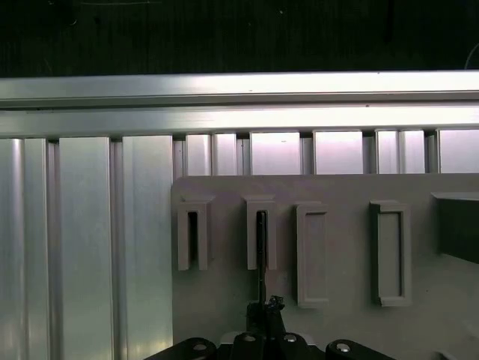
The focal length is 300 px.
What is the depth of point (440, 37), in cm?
98.6
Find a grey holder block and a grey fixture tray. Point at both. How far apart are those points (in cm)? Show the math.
Grey holder block: at (390, 215), depth ≈ 17.0 cm
Grey fixture tray: at (361, 270), depth ≈ 17.9 cm
Difference across the image ≈ 3.6 cm
Depth difference = 17.9 - 17.0 = 0.9 cm
Distance = √(difference across the image² + depth difference²) = √(3.6² + 0.9²) = 3.7 cm
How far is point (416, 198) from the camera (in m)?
0.180
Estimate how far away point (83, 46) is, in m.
0.980
